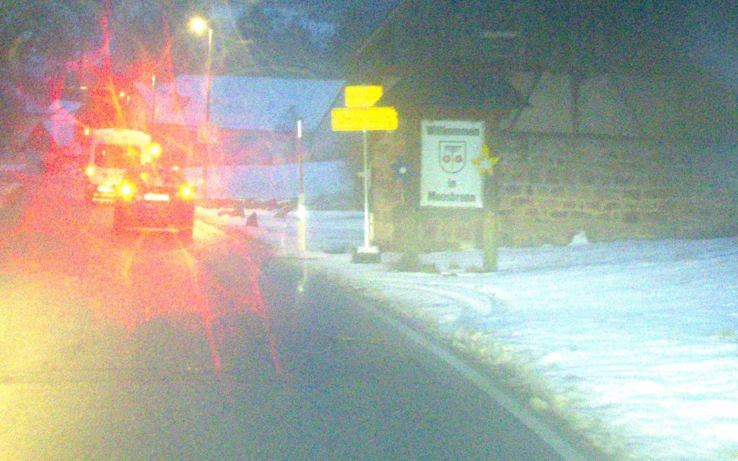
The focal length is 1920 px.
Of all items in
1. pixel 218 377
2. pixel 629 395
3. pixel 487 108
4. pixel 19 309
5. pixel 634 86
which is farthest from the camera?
pixel 634 86

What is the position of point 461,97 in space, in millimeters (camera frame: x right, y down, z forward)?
(1486, -2133, 30925)

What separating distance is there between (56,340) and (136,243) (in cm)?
2410

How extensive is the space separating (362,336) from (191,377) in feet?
57.2

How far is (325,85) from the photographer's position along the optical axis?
30.9 m

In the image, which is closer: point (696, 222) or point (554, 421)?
point (554, 421)

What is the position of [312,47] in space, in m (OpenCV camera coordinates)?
(-0.91, -2.92, 30.80)

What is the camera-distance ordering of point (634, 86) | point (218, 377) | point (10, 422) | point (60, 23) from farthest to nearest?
point (60, 23) → point (634, 86) → point (218, 377) → point (10, 422)

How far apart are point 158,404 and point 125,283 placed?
12075mm

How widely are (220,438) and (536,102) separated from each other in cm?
2077

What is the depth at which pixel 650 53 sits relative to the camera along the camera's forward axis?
33019mm

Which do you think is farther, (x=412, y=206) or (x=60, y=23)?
(x=60, y=23)

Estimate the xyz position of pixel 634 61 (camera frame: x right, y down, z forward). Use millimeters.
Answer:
(4600, -2916, 33112)

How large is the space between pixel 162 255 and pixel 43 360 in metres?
25.8

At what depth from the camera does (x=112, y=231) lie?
133 feet

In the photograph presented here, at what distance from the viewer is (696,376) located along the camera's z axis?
1299cm

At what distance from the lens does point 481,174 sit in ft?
88.1

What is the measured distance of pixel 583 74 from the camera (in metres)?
33.7

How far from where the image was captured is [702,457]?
991cm

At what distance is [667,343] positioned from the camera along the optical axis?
15.0 m

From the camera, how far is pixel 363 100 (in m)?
31.0

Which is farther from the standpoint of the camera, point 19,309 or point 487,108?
point 487,108

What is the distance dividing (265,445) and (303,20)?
20.9m
